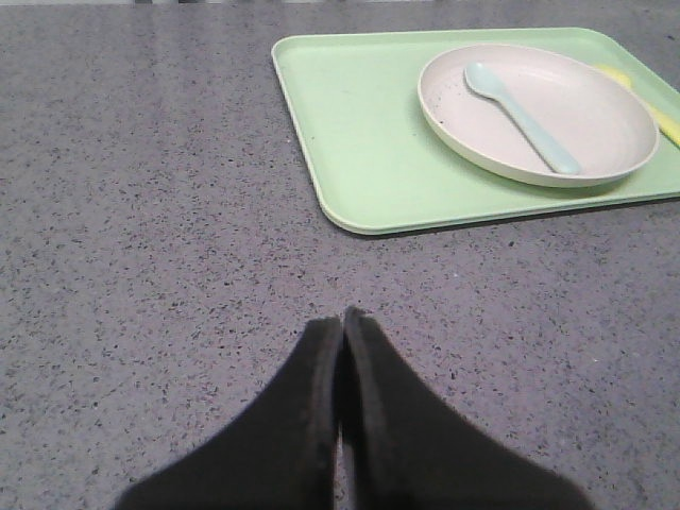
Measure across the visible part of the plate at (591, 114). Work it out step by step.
True size ~ 19.2 cm
Edge pixels: (417, 82), (654, 150)
Apparent size = sqrt((654 - 417)**2 + (150 - 82)**2) = 247 px
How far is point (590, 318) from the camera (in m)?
0.321
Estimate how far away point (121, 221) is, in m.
0.342
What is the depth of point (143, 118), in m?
0.419
